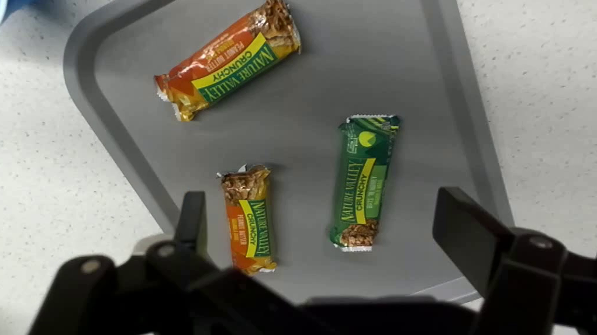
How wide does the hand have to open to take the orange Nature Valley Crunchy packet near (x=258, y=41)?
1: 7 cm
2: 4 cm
2: 4 cm
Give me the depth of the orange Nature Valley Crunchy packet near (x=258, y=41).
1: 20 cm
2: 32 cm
2: 32 cm
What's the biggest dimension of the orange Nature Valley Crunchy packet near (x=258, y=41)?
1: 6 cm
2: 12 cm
2: 12 cm
